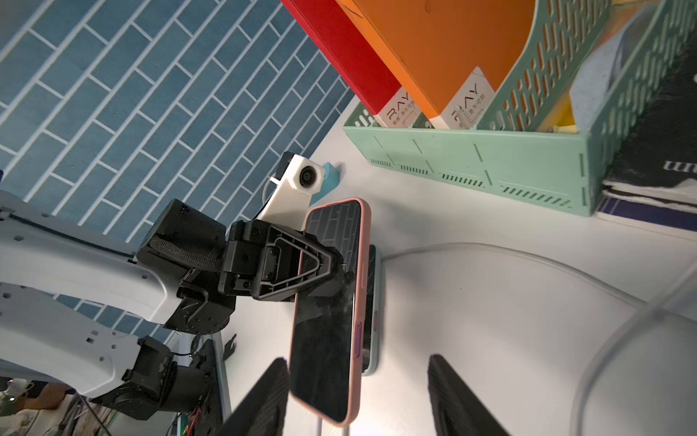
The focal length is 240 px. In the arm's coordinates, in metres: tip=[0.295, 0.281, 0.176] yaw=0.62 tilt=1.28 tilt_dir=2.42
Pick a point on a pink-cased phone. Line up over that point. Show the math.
Pink-cased phone: at (364, 238)
Where the gripper would land: (476, 413)
Gap right in the image ≈ -0.016 m
Gap up in the image ≈ 0.090 m
Image right, in the arm's axes = (cos(yaw), sin(yaw)) = (cos(0.62), sin(0.62)) = (0.814, 0.581)
Image up, in the arm's axes = (-sin(yaw), cos(yaw)) = (-0.581, 0.814)
Move = gap right × image right + gap up × image up = -0.016 × (0.814, 0.581) + 0.090 × (-0.581, 0.814) = (-0.065, 0.064) m
Target = tip + move = (0.295, 0.281) + (-0.065, 0.064) = (0.230, 0.345) m
Length of the move = √((-0.065)² + 0.064²) = 0.091 m
Lined up before the move (within 0.02 m)? 0.091 ≥ 0.02, so no
